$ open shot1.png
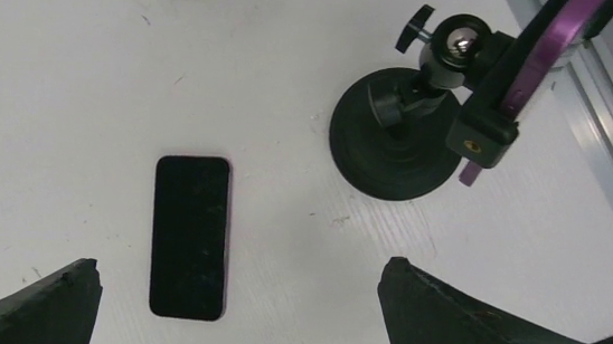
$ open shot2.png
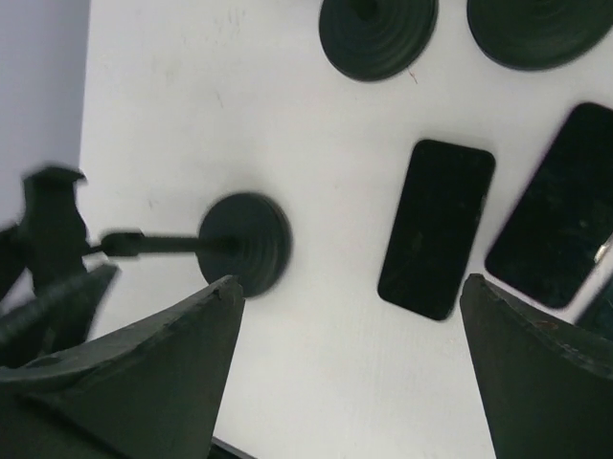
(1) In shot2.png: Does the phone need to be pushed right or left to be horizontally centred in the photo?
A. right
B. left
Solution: B
